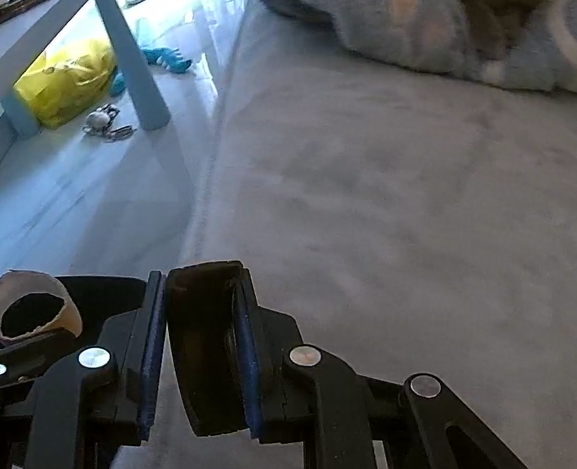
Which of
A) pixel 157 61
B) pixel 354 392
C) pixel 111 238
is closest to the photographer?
pixel 354 392

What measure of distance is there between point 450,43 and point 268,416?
0.297m

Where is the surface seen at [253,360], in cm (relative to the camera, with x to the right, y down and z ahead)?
(-0.7, 2.8, 8.5)

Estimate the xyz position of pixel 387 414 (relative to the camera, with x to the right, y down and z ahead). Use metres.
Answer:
(0.022, 0.038, 0.076)

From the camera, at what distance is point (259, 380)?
80mm

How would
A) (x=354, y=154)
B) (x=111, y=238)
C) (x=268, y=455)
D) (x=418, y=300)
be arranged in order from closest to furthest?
(x=268, y=455), (x=418, y=300), (x=354, y=154), (x=111, y=238)

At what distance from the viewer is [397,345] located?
16.7 centimetres

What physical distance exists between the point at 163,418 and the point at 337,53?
29.3 centimetres

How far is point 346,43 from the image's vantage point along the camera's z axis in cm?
28.2

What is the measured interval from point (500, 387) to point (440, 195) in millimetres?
109

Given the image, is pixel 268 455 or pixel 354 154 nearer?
pixel 268 455

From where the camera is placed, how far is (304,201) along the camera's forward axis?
0.724 ft

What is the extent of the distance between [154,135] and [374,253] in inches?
34.92

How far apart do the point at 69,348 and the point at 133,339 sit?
4.53 inches

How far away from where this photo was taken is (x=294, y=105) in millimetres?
273

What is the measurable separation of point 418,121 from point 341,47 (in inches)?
4.43

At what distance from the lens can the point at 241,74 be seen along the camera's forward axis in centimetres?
33.2

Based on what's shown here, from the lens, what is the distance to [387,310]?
0.579 ft

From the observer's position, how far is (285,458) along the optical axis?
0.476 ft

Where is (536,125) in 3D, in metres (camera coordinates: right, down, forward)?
(0.197, -0.072, 0.258)

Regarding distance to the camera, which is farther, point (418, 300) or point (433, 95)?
point (433, 95)

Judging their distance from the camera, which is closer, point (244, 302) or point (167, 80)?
point (244, 302)

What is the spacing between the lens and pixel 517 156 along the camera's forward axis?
0.238 m
